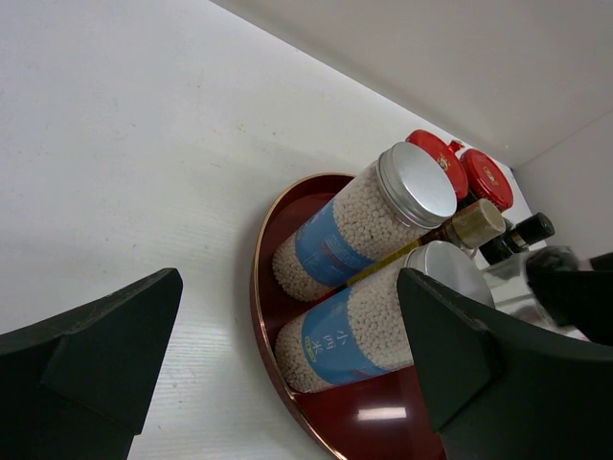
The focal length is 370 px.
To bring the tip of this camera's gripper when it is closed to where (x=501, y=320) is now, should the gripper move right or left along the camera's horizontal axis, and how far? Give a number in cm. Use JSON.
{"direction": "right", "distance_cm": 5.4}

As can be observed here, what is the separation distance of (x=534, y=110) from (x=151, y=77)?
0.72 m

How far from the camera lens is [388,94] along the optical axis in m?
0.68

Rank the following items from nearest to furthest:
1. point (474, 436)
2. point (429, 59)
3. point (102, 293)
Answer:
point (474, 436)
point (102, 293)
point (429, 59)

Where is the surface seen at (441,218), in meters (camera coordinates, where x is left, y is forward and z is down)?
(-0.084, 0.222, -0.010)

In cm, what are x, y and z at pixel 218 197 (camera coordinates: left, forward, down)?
(7.2, 33.1, -3.3)

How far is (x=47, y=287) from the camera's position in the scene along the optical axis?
225 mm

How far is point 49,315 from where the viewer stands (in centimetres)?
21.9

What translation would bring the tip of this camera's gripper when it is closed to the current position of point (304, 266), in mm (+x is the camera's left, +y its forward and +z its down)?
(-8, 136, 7)

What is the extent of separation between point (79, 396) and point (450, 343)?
0.302 ft

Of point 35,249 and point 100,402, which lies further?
point 35,249

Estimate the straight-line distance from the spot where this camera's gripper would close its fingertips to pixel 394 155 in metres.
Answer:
0.12

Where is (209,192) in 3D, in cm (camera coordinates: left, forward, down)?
(7.9, 32.9, -3.8)

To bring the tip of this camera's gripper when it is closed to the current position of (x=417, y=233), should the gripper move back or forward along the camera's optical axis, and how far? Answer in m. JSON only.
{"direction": "forward", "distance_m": 0.086}

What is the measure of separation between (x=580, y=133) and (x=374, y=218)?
0.81 m

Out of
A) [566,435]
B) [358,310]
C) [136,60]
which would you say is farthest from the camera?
[136,60]

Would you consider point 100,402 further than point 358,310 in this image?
No

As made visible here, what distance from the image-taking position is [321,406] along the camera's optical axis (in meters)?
0.29

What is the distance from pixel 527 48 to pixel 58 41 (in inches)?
26.34

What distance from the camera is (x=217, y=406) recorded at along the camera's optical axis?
0.25 meters

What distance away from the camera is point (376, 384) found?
0.33 metres

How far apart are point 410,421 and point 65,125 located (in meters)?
0.38

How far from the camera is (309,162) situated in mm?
431

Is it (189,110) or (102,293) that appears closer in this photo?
(102,293)

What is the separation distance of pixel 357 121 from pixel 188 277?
369mm

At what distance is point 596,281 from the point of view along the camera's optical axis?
22.7cm

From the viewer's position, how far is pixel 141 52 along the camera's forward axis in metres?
0.36
